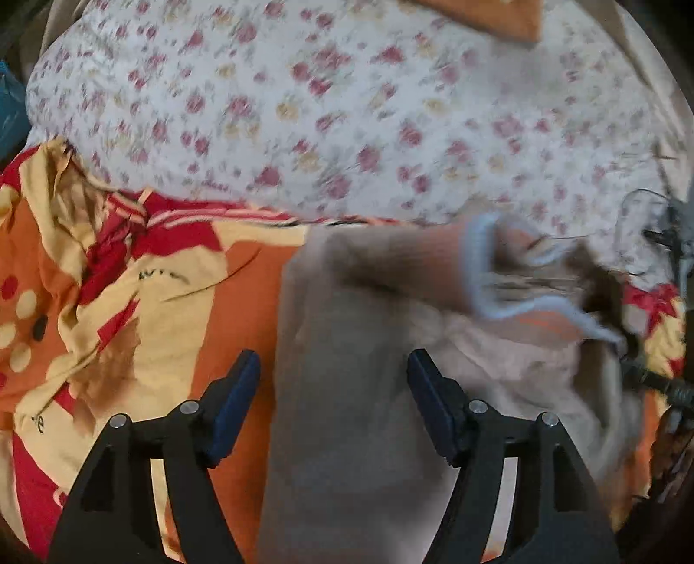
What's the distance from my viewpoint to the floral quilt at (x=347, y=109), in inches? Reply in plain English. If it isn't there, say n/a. The z-distance from the camera to the floral quilt at (x=347, y=109) is 9.9 inches.
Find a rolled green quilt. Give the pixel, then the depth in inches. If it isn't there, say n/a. n/a
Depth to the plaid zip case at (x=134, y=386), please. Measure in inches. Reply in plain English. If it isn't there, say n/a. n/a
